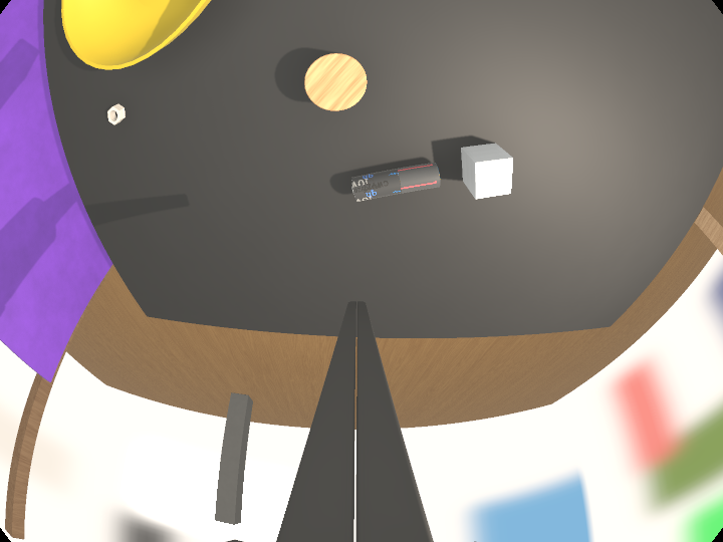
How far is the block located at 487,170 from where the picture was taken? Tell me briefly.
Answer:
About 18.5 cm.
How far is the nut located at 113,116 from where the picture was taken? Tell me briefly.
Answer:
About 15.0 cm.
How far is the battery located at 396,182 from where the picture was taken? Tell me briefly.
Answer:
About 20.7 cm.
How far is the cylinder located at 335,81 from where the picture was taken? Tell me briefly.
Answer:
About 14.7 cm.
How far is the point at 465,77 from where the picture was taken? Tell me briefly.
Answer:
About 16.2 cm.
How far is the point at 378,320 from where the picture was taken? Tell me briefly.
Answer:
About 37.4 cm.
